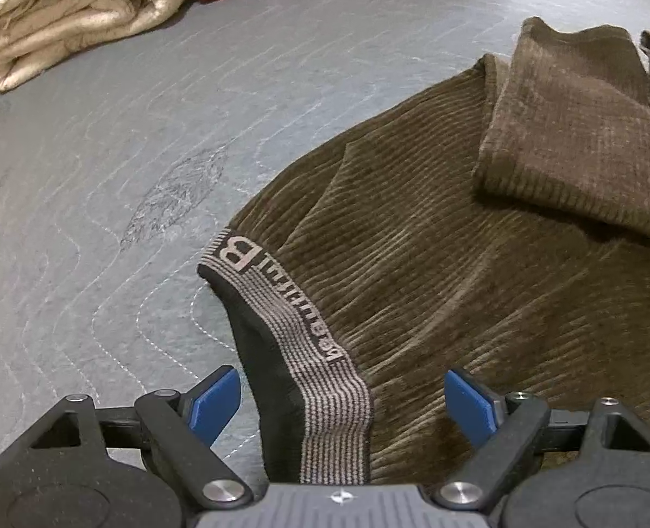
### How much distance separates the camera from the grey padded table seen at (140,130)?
439 millimetres, roughly.

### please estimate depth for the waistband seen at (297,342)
250 millimetres.

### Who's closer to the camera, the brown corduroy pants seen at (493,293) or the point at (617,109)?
The brown corduroy pants seen at (493,293).

